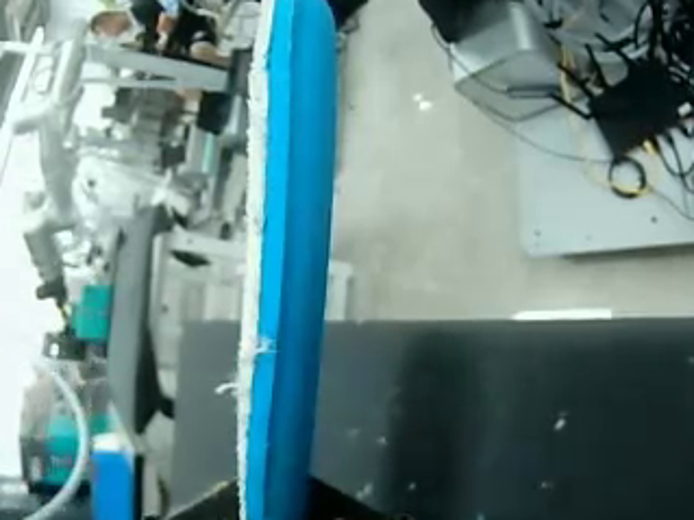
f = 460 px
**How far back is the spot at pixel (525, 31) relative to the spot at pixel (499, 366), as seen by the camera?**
The spot at pixel (525, 31) sits 53.9 centimetres further back.

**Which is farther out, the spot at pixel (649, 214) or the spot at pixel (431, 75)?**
Probably the spot at pixel (431, 75).

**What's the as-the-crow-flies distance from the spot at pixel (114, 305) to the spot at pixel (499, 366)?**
The distance is about 240.9 centimetres.

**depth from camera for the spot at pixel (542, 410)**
18.5 centimetres from the camera.

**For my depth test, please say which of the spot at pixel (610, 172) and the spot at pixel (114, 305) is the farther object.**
The spot at pixel (114, 305) is farther.

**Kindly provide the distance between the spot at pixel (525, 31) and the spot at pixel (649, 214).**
Roughly 40.0 centimetres in a straight line.

